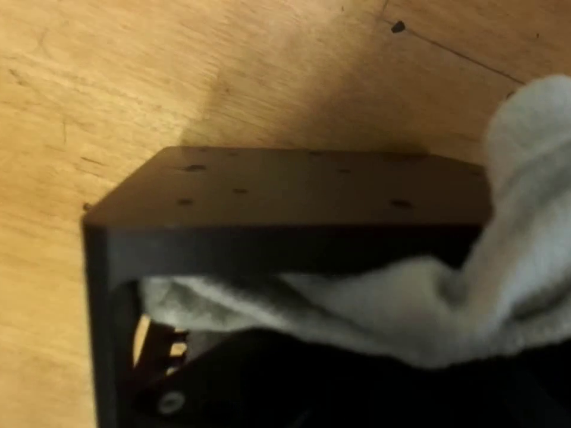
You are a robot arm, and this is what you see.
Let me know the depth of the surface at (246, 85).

Close to 8.5 inches.

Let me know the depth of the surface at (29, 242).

Close to 9.2 inches.

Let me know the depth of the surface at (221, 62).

Close to 8.4 inches.

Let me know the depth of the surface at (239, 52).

Close to 8.4 inches.

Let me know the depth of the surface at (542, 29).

Close to 8.3 inches.

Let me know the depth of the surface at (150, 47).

Close to 8.4 inches.

